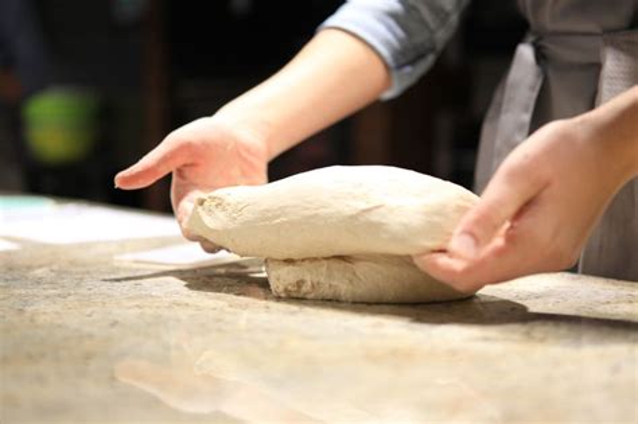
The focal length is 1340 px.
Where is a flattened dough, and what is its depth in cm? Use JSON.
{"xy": [341, 230], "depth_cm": 132.3}
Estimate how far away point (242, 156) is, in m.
1.61
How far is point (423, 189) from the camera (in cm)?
131.7
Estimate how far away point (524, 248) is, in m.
1.22
